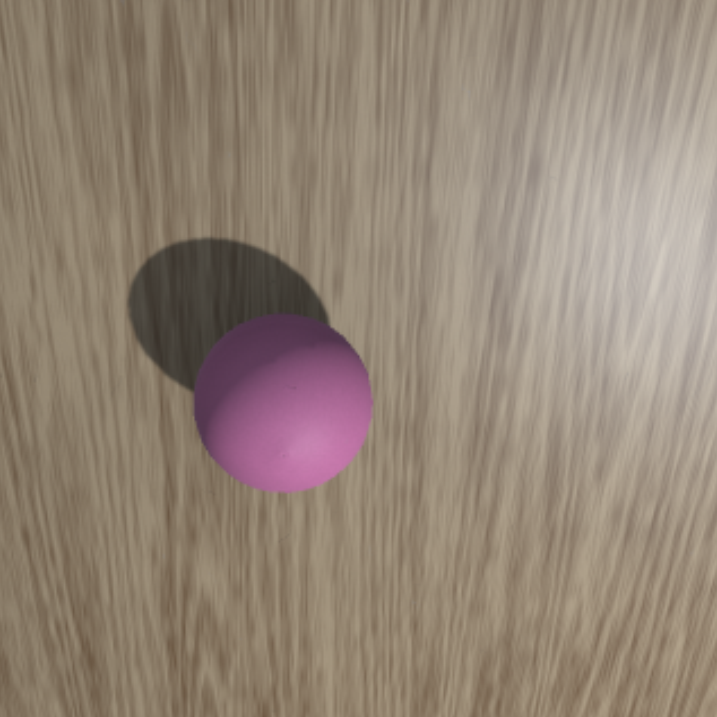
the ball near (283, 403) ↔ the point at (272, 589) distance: 3.9 inches
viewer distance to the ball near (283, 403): 9.0 inches
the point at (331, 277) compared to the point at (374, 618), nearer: the point at (331, 277)
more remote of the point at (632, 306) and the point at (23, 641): the point at (23, 641)
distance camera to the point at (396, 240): 10.0 inches
